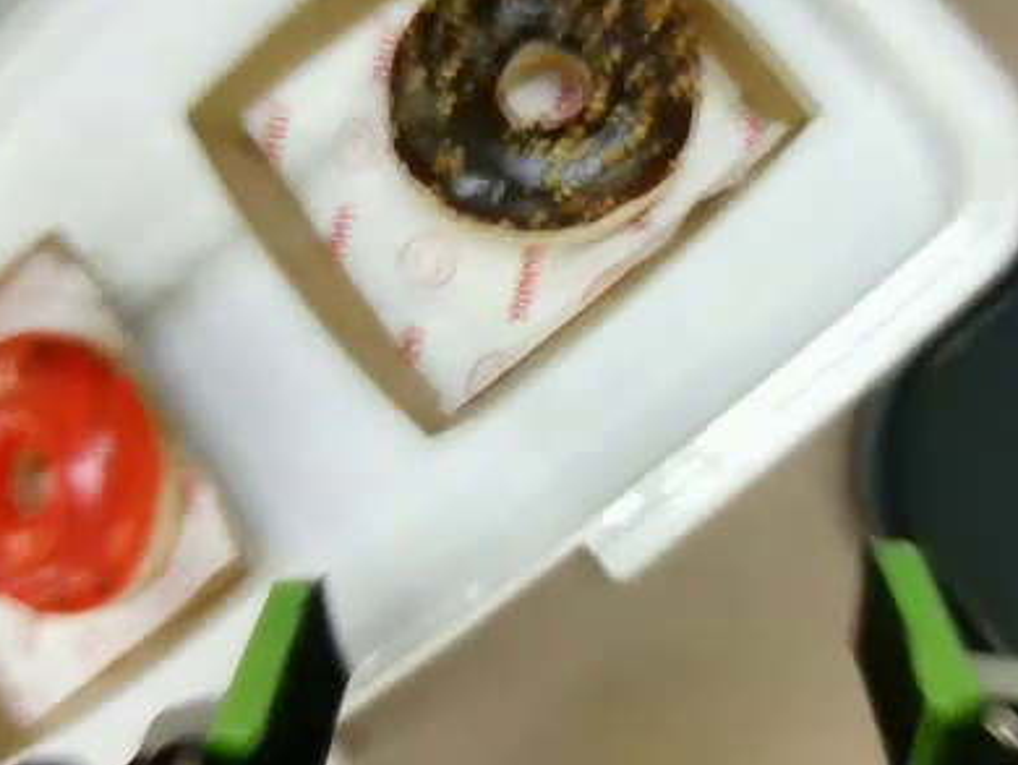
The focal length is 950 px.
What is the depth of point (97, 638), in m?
0.288
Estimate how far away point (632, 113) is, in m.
0.256
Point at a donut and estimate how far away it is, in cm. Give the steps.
Position in the image: (586, 16)
Endpoints: (390, 92), (700, 92)
Size in pixels = 700 - 390 = 310 px
Real size ~ 9.0 cm
Distance from the camera = focal length * real size / size in pixels = 950 * 9.0 / 310 = 27.6 cm
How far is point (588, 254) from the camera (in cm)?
28.0
